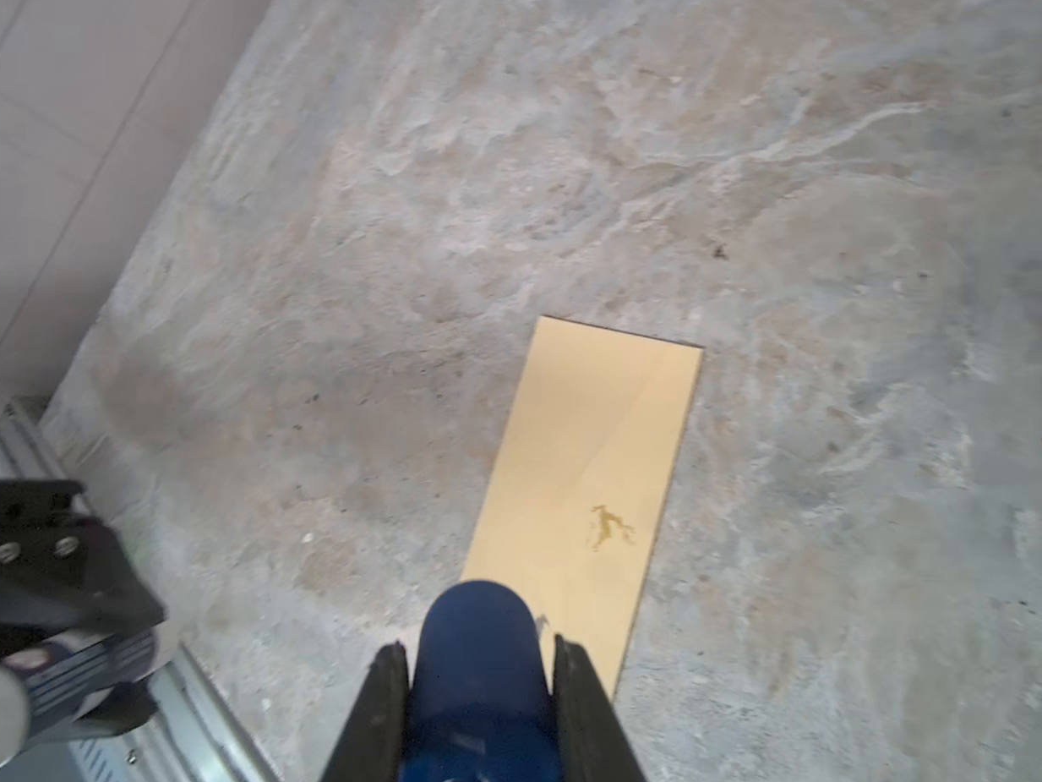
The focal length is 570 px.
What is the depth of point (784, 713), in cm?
27.9
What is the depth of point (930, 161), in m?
0.315
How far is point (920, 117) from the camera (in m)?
0.323
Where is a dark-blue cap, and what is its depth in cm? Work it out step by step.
Location: (482, 695)
Opposite edges: (409, 701), (553, 701)
Size in the image = 553 - 409 = 144 px
Real size ≈ 2.0 cm
Distance = focal length × real size / size in the image = 570 × 2.0 / 144 = 7.9 cm
